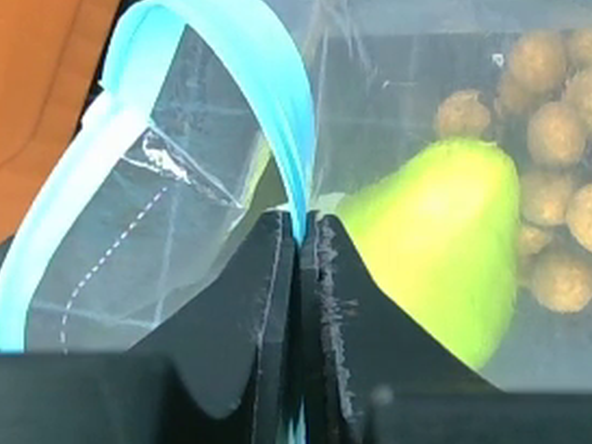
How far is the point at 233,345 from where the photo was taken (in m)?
0.087

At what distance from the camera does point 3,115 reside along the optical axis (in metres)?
0.354

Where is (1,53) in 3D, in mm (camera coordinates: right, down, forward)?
(-118, -68, 337)

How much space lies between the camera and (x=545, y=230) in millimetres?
327

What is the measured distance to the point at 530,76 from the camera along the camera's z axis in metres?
0.334

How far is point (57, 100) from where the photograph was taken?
391 mm

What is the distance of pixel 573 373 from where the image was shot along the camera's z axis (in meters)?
0.338

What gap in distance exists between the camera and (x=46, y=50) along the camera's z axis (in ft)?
1.206

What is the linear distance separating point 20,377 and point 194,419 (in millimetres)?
11

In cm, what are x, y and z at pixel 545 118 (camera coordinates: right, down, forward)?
(9.9, -4.1, 33.2)

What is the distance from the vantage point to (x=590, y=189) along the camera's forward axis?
32.9 centimetres

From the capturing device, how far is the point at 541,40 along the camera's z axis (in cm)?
33.8

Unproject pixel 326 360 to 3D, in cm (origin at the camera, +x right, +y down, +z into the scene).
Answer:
(0.3, 1.4, 8.7)
